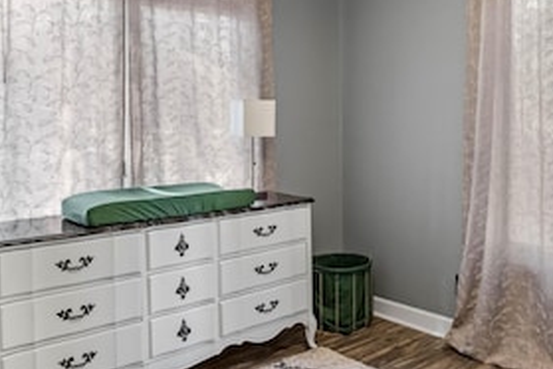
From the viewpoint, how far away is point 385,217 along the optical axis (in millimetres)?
4180

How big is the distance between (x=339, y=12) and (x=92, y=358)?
8.61 feet

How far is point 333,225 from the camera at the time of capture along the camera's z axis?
448 centimetres

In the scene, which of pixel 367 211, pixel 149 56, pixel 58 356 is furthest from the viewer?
pixel 367 211

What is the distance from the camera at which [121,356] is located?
10.1 ft

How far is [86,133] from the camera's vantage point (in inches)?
132

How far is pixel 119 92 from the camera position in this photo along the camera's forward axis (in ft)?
11.2

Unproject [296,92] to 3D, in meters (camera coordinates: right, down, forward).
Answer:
(0.14, -0.62, 4.18)

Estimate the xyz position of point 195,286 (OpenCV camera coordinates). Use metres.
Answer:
(-0.36, 0.47, 3.25)

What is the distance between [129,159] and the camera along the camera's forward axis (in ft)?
11.5

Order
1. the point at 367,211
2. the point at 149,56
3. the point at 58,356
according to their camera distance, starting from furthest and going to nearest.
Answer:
the point at 367,211 > the point at 149,56 > the point at 58,356

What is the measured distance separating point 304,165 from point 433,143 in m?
0.93

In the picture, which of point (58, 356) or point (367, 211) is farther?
point (367, 211)

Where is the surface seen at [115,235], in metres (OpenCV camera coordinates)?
(-0.68, 0.20, 3.00)

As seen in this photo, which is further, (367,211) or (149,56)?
(367,211)

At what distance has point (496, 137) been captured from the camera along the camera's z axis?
10.7 ft

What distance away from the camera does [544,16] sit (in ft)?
9.74

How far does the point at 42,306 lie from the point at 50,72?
1.10 meters

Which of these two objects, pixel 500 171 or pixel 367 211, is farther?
pixel 367 211

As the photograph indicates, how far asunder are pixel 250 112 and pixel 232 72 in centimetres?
39

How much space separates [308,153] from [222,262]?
123 centimetres

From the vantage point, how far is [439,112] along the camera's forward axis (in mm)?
3702

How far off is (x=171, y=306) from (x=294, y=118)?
153 cm
